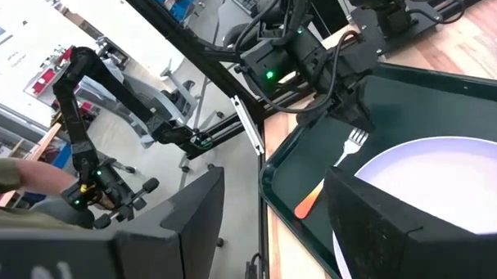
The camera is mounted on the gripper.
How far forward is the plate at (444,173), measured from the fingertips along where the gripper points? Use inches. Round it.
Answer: About 9 inches, forward only.
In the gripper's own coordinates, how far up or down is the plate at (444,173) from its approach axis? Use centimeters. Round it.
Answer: Go 12 centimeters down.
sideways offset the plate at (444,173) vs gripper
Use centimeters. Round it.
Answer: That's 25 centimeters right.
